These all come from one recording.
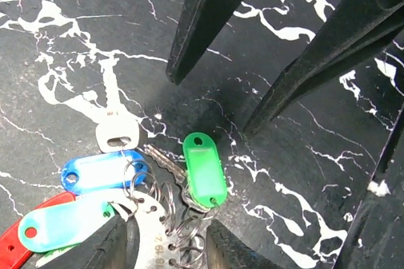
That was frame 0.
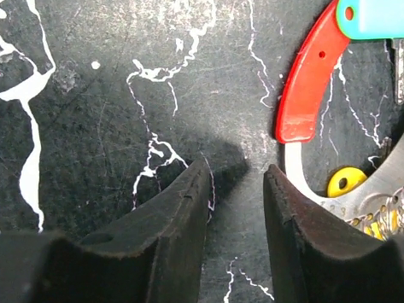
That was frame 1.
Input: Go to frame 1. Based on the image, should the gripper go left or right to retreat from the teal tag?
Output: Left.
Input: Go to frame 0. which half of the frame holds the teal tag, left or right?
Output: Left.
